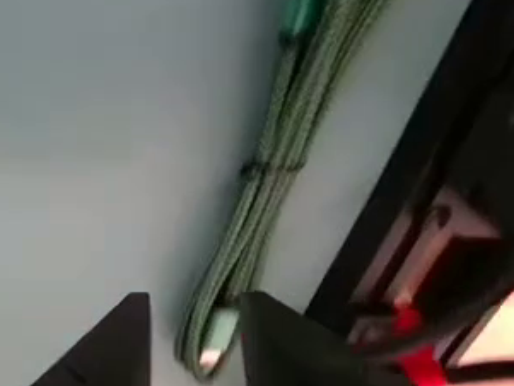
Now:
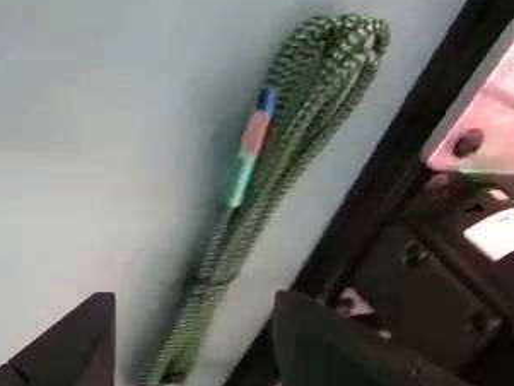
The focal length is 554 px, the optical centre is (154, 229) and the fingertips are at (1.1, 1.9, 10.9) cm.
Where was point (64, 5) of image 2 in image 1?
out of view
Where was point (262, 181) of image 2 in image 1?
out of view
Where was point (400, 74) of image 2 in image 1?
out of view
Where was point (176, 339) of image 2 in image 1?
[232, 248]
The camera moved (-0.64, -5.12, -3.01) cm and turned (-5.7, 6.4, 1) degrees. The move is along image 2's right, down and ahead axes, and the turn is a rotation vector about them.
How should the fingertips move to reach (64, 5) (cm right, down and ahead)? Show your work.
Same point in image 1: out of view, so can't triangulate
Depth ≈ 11.9 cm
Right of the camera = (x − centre x) × depth ÷ focal length = (64 − 154) × 11.9 ÷ 554 = -1.9 cm
Down from the camera = (y − centre y) × depth ÷ focal length = (5 − 229) × 11.9 ÷ 554 = -4.8 cm
Offset = (right, down, depth) − fingertips = (-1.9, -4.8, 11.9) − (1.1, 1.9, 10.9) = (-3.0, -6.7, 1.0) cm
Would the fingertips close on that exact spot? no
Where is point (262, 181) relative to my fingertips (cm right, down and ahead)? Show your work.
Same point in image 1: out of view, so can't triangulate
Depth ≈ 16.0 cm
Right of the camera = (x − centre x) × depth ÷ focal length = (262 − 154) × 16.0 ÷ 554 = 3.1 cm
Down from the camera = (y − centre y) × depth ÷ focal length = (181 − 229) × 16.0 ÷ 554 = -1.4 cm
Offset = (right, down, depth) − fingertips = (3.1, -1.4, 16.0) − (1.1, 1.9, 10.9) = (2.0, -3.3, 5.1) cm
Would the fingertips close on that exact spot? no
